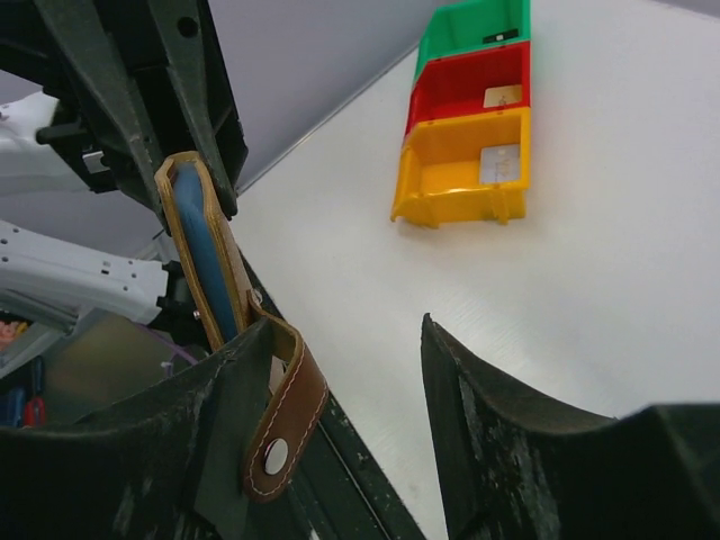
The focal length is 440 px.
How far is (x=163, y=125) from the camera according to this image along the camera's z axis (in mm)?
202

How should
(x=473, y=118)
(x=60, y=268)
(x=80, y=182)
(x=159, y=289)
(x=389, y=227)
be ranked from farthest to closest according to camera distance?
1. (x=389, y=227)
2. (x=473, y=118)
3. (x=159, y=289)
4. (x=60, y=268)
5. (x=80, y=182)

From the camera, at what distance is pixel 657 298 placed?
455 mm

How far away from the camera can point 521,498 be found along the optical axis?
0.194ft

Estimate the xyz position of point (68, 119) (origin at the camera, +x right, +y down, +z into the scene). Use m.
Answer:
(-0.204, -0.106, 0.302)

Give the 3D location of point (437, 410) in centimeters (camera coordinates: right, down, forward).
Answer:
(2.0, 3.6, 11.6)

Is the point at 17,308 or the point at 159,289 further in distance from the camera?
the point at 17,308

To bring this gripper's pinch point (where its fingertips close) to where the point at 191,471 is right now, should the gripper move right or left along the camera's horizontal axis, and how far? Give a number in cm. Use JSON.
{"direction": "left", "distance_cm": 2.5}

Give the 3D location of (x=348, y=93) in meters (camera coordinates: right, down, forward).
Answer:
(-0.028, -0.338, 0.835)

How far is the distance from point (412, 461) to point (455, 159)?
1.309ft

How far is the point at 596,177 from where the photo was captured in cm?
54.4

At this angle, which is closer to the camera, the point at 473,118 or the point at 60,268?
the point at 60,268

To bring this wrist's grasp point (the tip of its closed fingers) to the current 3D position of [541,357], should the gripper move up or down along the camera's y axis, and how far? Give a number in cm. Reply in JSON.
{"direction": "down", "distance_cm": 7.1}

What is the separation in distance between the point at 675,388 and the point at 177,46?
1.591ft

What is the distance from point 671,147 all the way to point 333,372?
493mm

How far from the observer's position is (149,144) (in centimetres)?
16.9

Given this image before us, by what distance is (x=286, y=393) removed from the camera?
5.14 inches

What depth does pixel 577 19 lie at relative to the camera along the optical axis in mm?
676

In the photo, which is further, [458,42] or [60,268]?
[458,42]

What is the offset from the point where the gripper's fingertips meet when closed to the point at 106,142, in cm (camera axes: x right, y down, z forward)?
(-11.2, -8.0, 5.3)

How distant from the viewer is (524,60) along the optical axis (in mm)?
567

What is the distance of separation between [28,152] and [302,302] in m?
0.373

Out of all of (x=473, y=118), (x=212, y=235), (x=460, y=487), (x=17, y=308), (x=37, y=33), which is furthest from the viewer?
(x=17, y=308)

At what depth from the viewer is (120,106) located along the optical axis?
0.557 feet

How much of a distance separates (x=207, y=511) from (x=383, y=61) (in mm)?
873

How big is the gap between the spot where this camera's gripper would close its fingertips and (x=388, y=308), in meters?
0.422

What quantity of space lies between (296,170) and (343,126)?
112 mm
